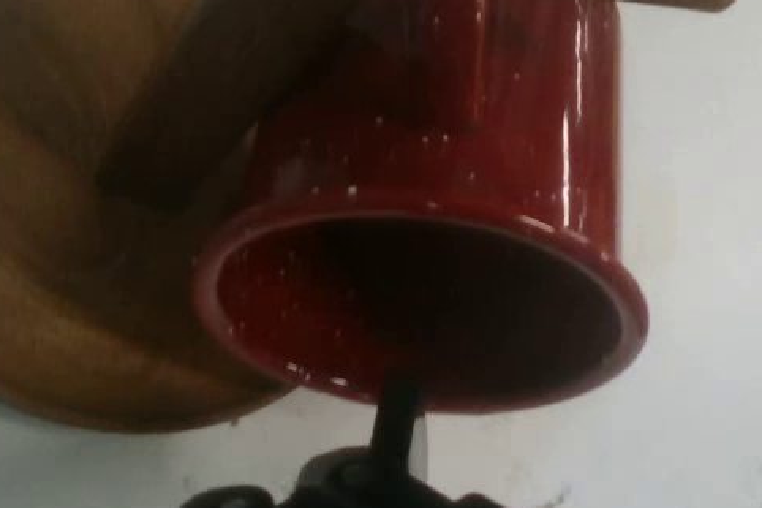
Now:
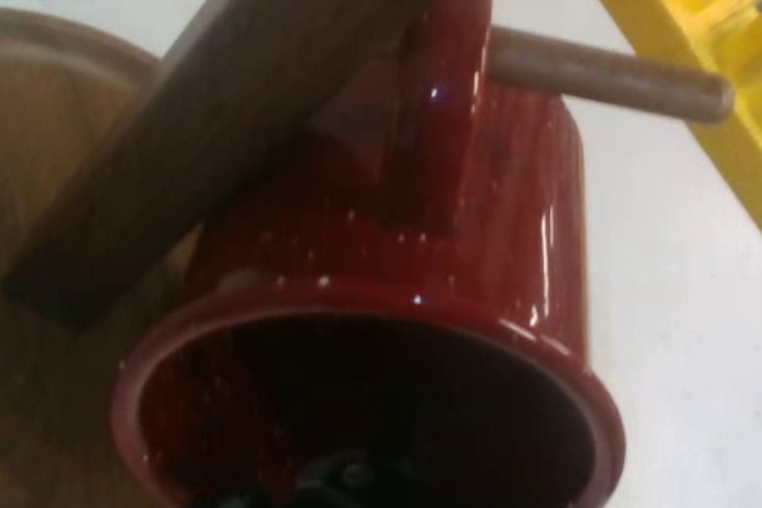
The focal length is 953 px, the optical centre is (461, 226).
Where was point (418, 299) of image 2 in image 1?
[439, 201]
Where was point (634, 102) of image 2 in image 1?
out of view
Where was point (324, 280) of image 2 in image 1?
[353, 190]
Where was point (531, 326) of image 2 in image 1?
[550, 219]
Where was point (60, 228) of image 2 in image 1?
[135, 133]
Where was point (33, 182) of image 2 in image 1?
[113, 80]
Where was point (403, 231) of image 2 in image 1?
[427, 133]
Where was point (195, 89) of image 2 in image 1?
[226, 14]
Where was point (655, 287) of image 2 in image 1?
[728, 120]
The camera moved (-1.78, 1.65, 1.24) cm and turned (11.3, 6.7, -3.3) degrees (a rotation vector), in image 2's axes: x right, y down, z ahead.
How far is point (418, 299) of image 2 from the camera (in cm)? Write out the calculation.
In image 1: (439, 201)
Lens distortion: small
Without the rotation = (439, 201) rotated by (-11.3, -6.7, 3.3) degrees = (321, 387)
Disparity in x = 321 − 418 = -97 px
Pixels from centre = 321 − 461 = -140 px
Depth = (focal length × move right − pixels from centre × move ahead) ÷ disparity = (953 × (-1.78) − (-140) × 1.24) ÷ (-97) = (-1696.34 − (-173.6)) ÷ (-97) = -1522.74 ÷ (-97) = 15.7 cm
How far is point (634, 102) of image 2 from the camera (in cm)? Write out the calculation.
In image 1: out of view, so can't triangulate
Estimated depth ≈ 16.8 cm
